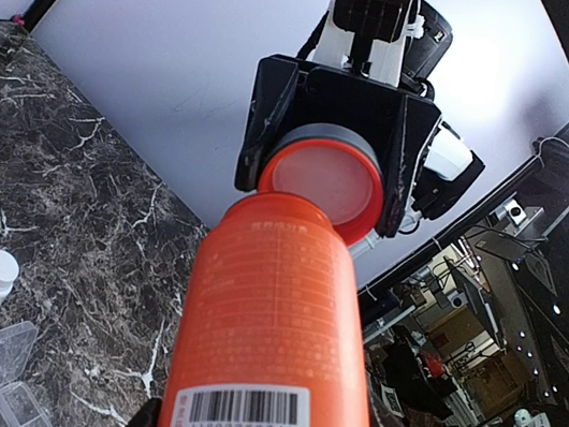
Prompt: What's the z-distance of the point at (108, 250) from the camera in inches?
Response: 17.0

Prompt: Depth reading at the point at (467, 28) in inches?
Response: 25.9

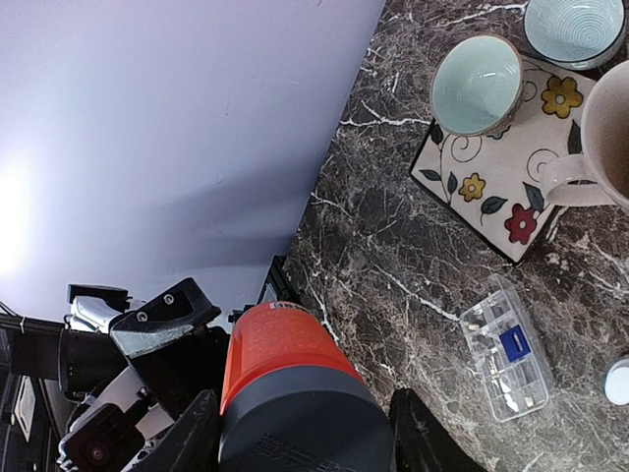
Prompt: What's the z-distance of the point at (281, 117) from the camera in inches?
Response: 25.7

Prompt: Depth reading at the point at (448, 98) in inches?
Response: 13.2

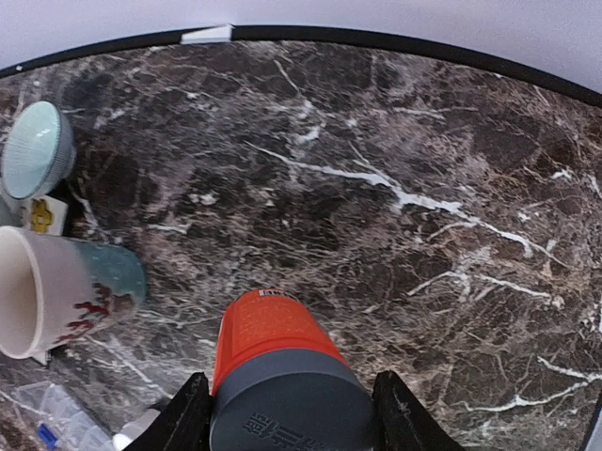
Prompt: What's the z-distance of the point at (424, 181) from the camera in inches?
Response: 10.2

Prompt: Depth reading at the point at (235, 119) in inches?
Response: 11.3

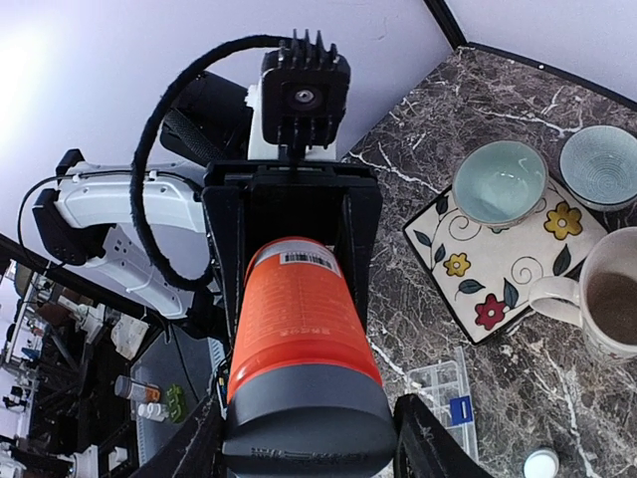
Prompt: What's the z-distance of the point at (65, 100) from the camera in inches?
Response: 18.9

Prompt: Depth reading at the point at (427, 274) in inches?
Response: 16.5

